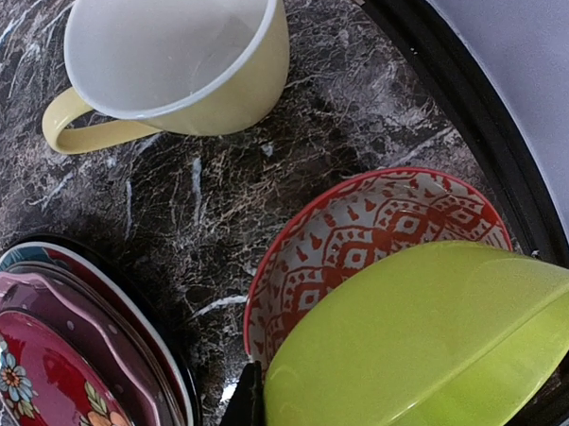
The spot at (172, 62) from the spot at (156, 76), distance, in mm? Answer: About 20 millimeters.
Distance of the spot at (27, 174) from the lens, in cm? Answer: About 21.2 centimeters.
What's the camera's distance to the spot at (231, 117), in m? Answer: About 0.126 meters.
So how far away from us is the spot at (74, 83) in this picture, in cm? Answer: About 8.9 centimeters.
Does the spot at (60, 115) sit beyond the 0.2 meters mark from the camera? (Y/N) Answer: N.
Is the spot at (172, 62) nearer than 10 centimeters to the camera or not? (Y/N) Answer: N.
